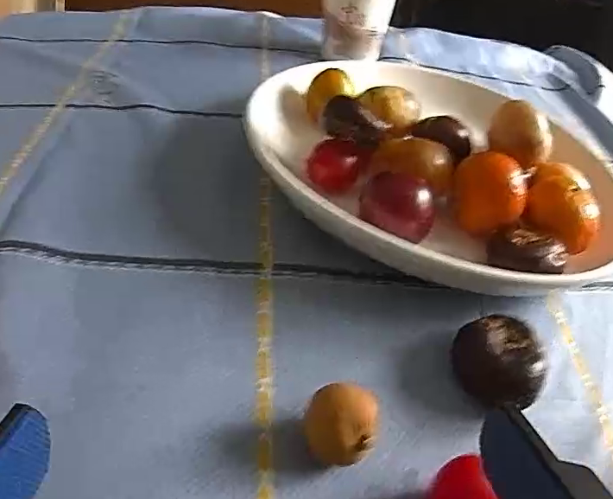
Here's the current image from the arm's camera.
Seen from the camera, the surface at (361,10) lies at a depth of 0.459 metres.
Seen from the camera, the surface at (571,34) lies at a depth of 1.242 metres.
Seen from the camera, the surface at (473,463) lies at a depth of 0.164 metres.
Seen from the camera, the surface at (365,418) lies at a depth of 0.174 metres.
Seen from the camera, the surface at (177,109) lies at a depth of 0.379 metres.
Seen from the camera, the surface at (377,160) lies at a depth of 0.291 metres.
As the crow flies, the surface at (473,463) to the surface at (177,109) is 0.318 metres.
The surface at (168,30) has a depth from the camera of 0.516 metres.
